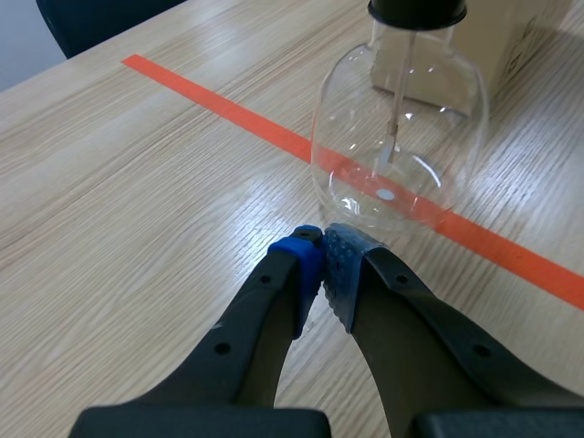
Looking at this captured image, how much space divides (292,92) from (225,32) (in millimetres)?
149

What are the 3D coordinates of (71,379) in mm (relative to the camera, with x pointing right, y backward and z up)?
(-117, -186, -80)

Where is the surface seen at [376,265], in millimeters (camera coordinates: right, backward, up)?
(24, -106, -11)

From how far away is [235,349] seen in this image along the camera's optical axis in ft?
0.24

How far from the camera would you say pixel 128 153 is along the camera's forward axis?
11.45 inches

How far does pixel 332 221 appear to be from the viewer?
9.04 inches

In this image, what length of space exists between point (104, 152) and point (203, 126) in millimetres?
85

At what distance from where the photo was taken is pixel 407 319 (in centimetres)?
8.9

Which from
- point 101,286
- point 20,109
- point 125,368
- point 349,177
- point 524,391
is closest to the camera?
point 524,391

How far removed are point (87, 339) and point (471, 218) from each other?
0.776 feet

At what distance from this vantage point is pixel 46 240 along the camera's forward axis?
24.5cm

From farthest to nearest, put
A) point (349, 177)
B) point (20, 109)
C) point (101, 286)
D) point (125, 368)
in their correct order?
point (20, 109) → point (349, 177) → point (101, 286) → point (125, 368)

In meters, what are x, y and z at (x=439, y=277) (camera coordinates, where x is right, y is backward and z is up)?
(0.080, -0.200, -0.029)

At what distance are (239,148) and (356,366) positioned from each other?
18.3cm

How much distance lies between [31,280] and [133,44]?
30.6 cm

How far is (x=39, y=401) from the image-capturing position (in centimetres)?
18.1

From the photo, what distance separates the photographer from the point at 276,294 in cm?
9.5

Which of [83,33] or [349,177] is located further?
[83,33]

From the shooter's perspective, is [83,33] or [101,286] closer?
[101,286]

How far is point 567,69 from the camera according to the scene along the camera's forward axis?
0.30m

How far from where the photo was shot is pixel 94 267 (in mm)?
227

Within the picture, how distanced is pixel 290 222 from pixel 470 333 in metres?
0.16

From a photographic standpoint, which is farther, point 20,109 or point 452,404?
point 20,109
